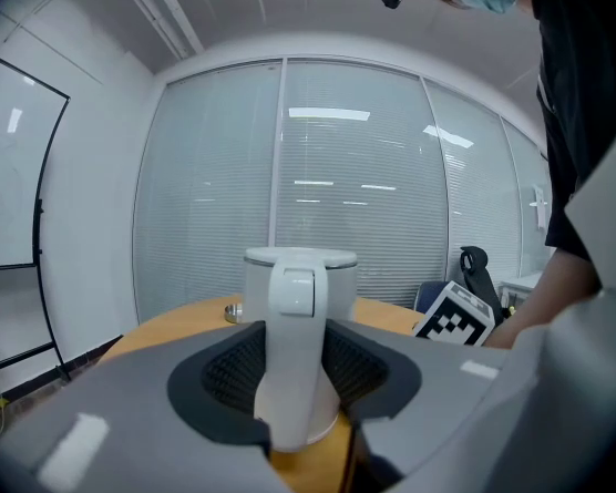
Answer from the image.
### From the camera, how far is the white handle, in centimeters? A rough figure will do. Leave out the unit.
9

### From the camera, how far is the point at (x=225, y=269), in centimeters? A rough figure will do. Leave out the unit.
89

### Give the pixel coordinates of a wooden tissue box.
not found

